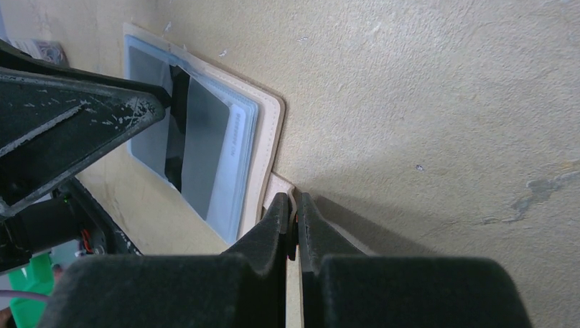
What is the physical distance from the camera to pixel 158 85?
210 millimetres

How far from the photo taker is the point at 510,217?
0.098 metres

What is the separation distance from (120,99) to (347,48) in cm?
10.9

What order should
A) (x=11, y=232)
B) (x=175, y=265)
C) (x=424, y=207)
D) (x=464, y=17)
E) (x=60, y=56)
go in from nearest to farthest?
(x=175, y=265), (x=464, y=17), (x=424, y=207), (x=60, y=56), (x=11, y=232)

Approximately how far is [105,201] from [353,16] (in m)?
0.371

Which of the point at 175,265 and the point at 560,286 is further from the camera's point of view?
the point at 560,286

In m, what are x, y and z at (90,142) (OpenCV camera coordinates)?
(-0.096, -0.010, 0.152)

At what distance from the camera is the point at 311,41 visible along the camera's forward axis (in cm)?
13.1

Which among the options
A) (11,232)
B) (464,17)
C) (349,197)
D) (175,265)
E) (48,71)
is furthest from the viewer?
(11,232)

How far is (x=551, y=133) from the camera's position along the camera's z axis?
0.086 meters

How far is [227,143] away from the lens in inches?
6.83

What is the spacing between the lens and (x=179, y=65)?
0.631 ft

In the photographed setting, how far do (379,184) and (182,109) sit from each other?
5.18 inches

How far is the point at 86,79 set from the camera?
0.181 metres

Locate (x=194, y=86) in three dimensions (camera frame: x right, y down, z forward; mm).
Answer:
(-56, -45, 183)

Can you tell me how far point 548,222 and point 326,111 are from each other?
0.282ft

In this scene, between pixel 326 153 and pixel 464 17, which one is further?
pixel 326 153

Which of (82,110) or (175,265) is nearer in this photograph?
(175,265)

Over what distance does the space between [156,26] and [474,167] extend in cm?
20.2

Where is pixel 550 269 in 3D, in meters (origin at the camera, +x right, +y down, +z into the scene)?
(0.081, 0.033, 0.094)

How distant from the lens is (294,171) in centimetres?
15.6

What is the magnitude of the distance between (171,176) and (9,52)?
4.36 inches

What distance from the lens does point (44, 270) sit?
22.10 inches
